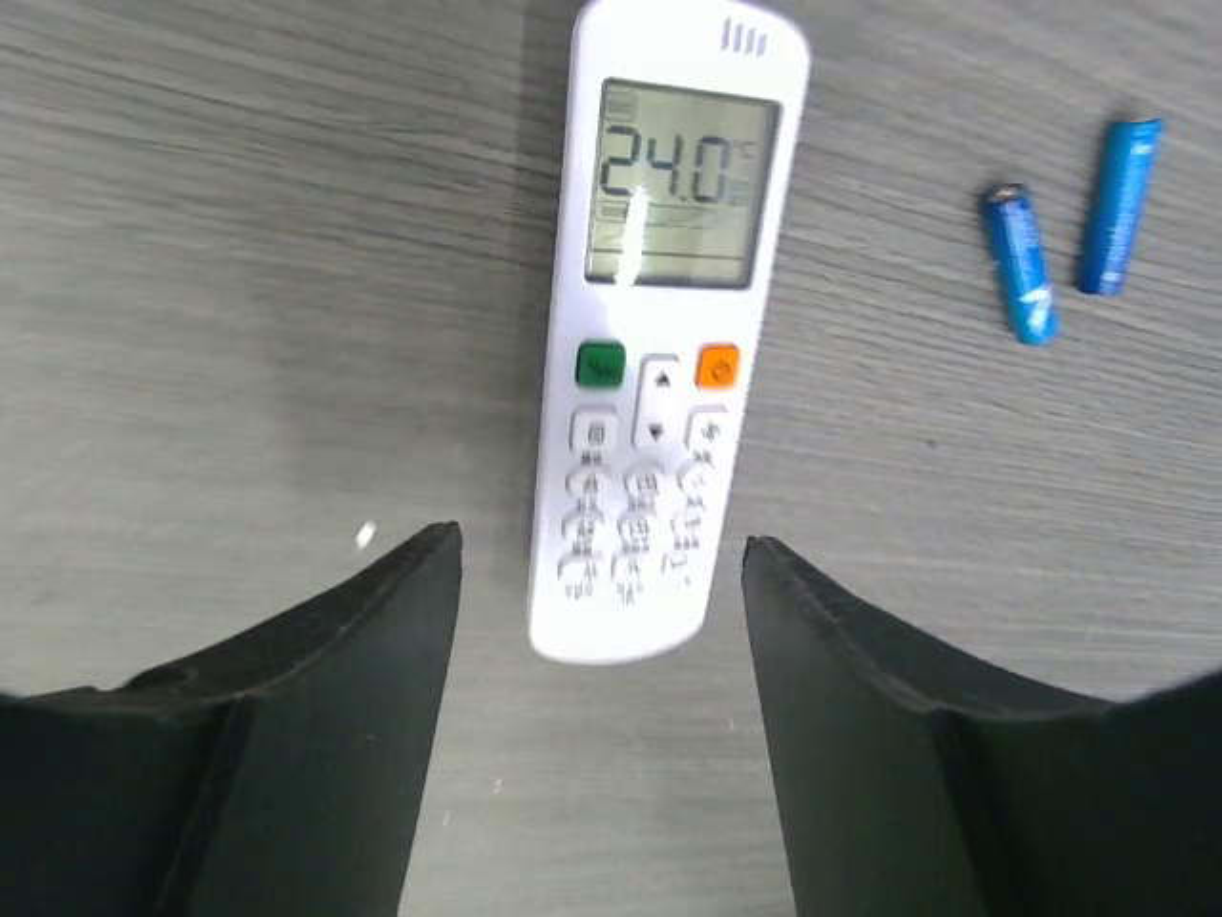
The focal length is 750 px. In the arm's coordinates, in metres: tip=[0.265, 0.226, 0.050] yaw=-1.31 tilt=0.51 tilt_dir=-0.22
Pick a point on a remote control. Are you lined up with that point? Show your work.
Remote control: at (684, 90)
Where the gripper would land: (582, 510)
Gap right in the picture: about 0.020 m
Gap up in the picture: about 0.083 m
Picture right, in the arm's axes = (cos(yaw), sin(yaw)) = (cos(-1.31), sin(-1.31)) = (0.258, -0.966)
Picture up, in the arm's axes = (-sin(yaw), cos(yaw)) = (0.966, 0.258)
Move = gap right * picture right + gap up * picture up = 0.020 * (0.258, -0.966) + 0.083 * (0.966, 0.258) = (0.085, 0.002) m
New position = tip + move = (0.265, 0.226) + (0.085, 0.002) = (0.350, 0.228) m
Distance to move = sqrt(0.085^2 + 0.002^2) = 0.085 m
Lined up (within 0.02 m)? 0.085 >= 0.02, so no
